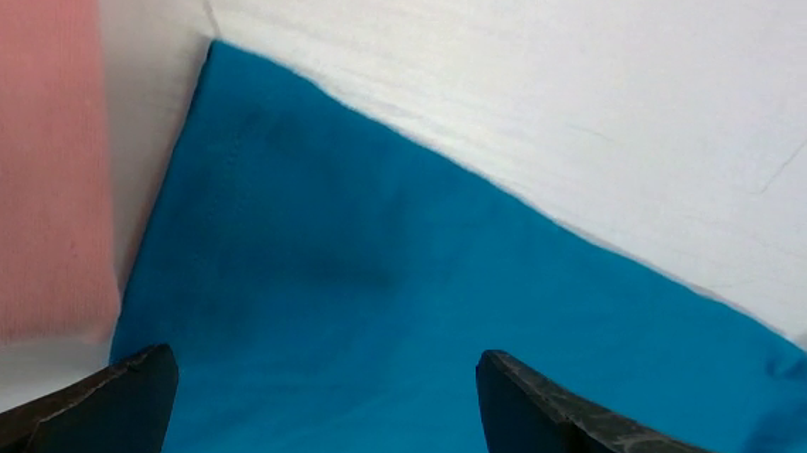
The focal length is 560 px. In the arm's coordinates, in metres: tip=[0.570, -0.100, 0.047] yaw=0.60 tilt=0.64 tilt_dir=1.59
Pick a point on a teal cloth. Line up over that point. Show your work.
Teal cloth: pixel (330, 272)
Where the gripper would land: (299, 330)
Gap right in the picture ≈ 0.010 m
Gap up in the picture ≈ 0.018 m
Picture right, in the arm's axes = (cos(yaw), sin(yaw)) = (cos(0.60), sin(0.60)) = (0.825, 0.565)
Picture up, in the arm's axes = (-sin(yaw), cos(yaw)) = (-0.565, 0.825)
Move = gap right · picture right + gap up · picture up = 0.010 · (0.825, 0.565) + 0.018 · (-0.565, 0.825) = (-0.002, 0.020) m
New position = tip + move = (0.570, -0.100) + (-0.002, 0.020) = (0.568, -0.080) m
Distance to move = √((-0.002)² + 0.020²) = 0.02010 m
Lined up already (within 0.02 m)? 0.02010 ≥ 0.02, so no
